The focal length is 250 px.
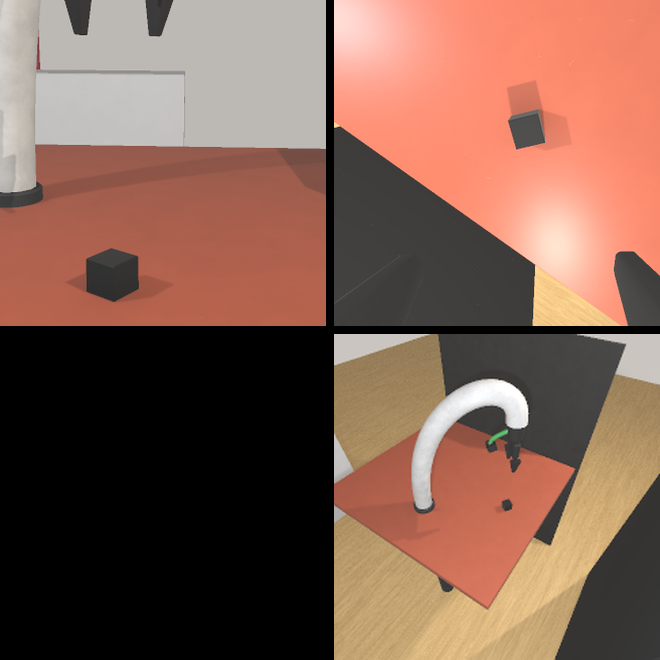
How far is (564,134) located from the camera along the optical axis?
0.31 m

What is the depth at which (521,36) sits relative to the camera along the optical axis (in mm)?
280

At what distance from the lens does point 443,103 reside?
1.066 ft

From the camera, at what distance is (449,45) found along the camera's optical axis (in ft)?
0.98

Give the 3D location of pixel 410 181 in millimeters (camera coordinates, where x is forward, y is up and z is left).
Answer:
(921, -65, 286)

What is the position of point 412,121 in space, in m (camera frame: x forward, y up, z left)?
(0.341, 0.052, 0.104)

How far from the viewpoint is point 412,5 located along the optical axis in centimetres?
29.2

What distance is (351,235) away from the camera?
0.66 meters

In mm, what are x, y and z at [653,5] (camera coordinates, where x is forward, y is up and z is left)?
(242, 171, -169)

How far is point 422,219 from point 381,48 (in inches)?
23.61

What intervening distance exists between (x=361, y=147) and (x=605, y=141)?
82.9 centimetres

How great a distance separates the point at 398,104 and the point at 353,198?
19.77 inches

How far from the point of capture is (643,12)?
0.25 meters

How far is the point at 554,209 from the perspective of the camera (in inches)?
13.78

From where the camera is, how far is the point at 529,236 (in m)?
0.37

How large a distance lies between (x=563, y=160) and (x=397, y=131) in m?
0.22
